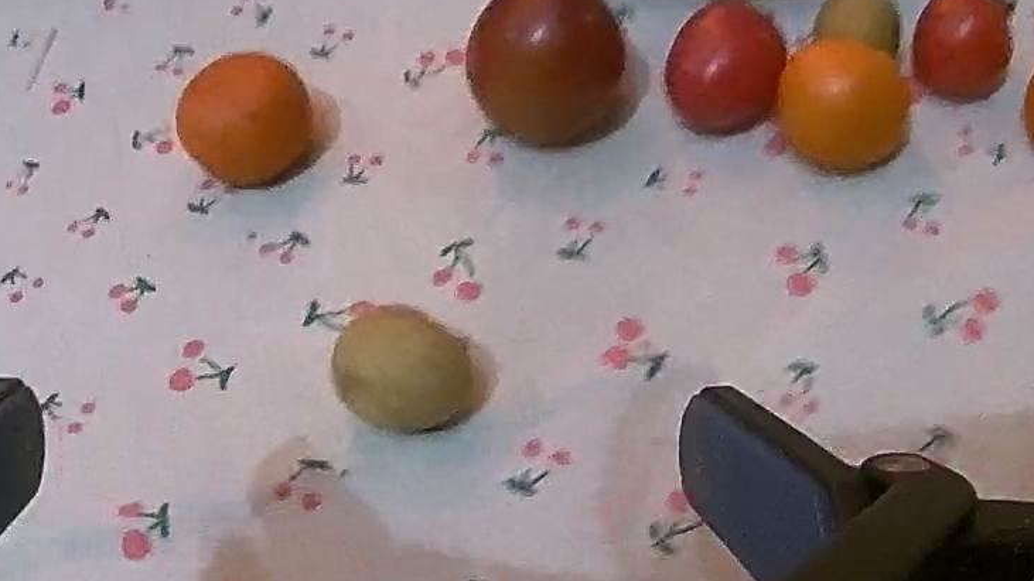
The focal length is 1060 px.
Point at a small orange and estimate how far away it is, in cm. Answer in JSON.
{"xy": [244, 119], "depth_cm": 26.5}
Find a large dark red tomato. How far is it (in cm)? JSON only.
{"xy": [549, 62], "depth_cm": 25.0}
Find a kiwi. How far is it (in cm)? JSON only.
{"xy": [853, 17], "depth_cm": 24.9}
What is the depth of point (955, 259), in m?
0.217
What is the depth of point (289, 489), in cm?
21.3
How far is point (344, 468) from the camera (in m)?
0.214
